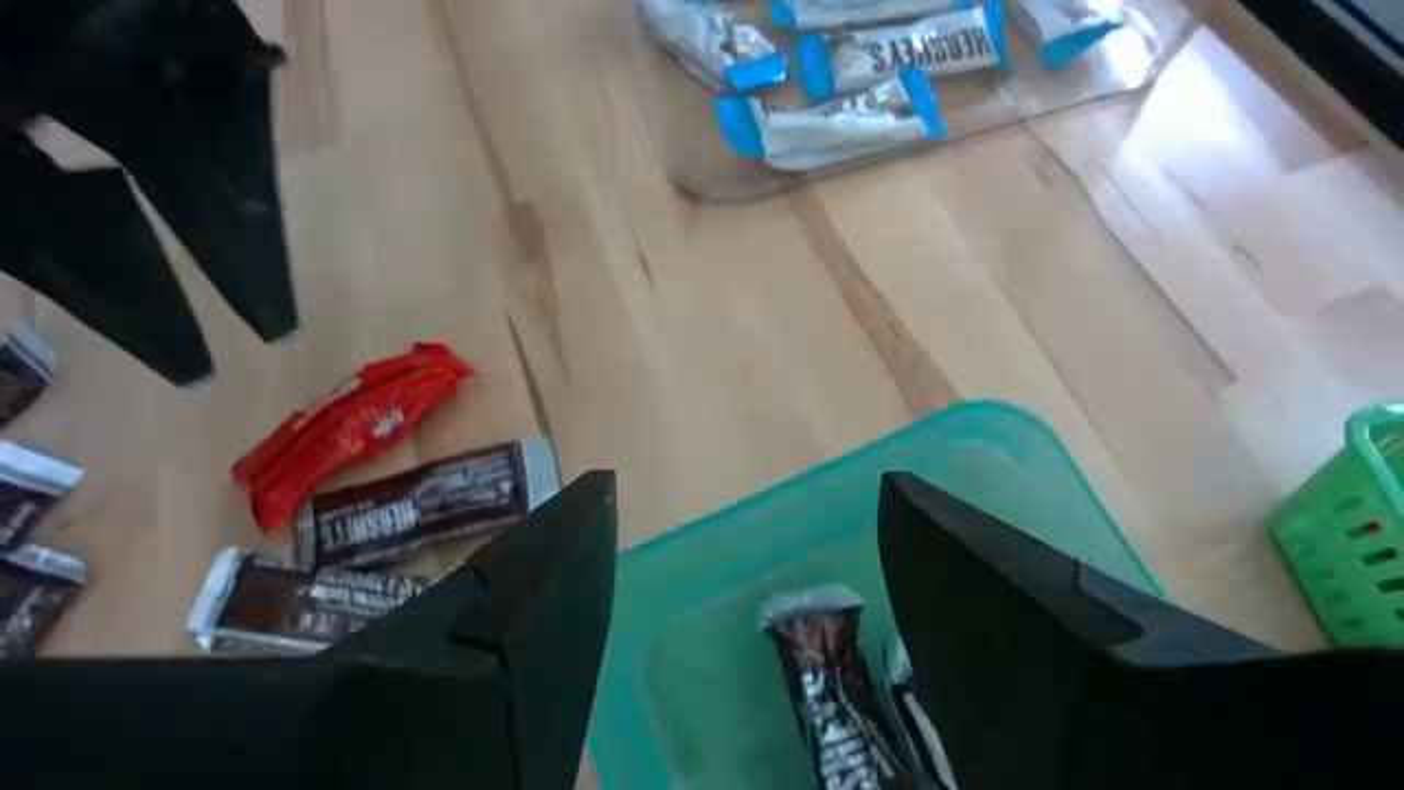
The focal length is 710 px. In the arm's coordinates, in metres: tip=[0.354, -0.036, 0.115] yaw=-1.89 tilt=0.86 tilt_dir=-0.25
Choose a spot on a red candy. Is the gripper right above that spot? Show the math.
Red candy: at (338, 431)
Spot straight below the gripper: (766, 635)
Offset right in the picture ≈ -0.136 m
Offset up in the picture ≈ 0.062 m
Picture right, in the arm's axes = (cos(yaw), sin(yaw)) = (cos(-1.89), sin(-1.89)) = (-0.314, -0.949)
Picture up, in the arm's axes = (-sin(yaw), cos(yaw)) = (0.949, -0.314)
Move = offset right × picture right + offset up × picture up = -0.136 × (-0.314, -0.949) + 0.062 × (0.949, -0.314) = (0.102, 0.110) m
Goal = tip + move = (0.354, -0.036) + (0.102, 0.110) = (0.456, 0.074) m
Distance to move = √(0.102² + 0.110²) = 0.150 m
Lined up (within 0.02 m)? 0.150 ≥ 0.02, so no
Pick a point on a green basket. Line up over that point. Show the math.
Green basket: at (1339, 525)
Spot straight below the gripper: (766, 635)
Offset right in the picture ≈ 0.154 m
Offset up in the picture ≈ 0.024 m
Picture right, in the arm's axes = (cos(yaw), sin(yaw)) = (cos(-1.89), sin(-1.89)) = (-0.314, -0.949)
Picture up, in the arm's axes = (-sin(yaw), cos(yaw)) = (0.949, -0.314)
Move = offset right × picture right + offset up × picture up = 0.154 × (-0.314, -0.949) + 0.024 × (0.949, -0.314) = (-0.026, -0.154) m
Goal = tip + move = (0.354, -0.036) + (-0.026, -0.154) = (0.328, -0.190) m
Distance to move = √((-0.026)² + (-0.154)²) = 0.156 m
Lined up already (within 0.02 m)? 0.156 ≥ 0.02, so no
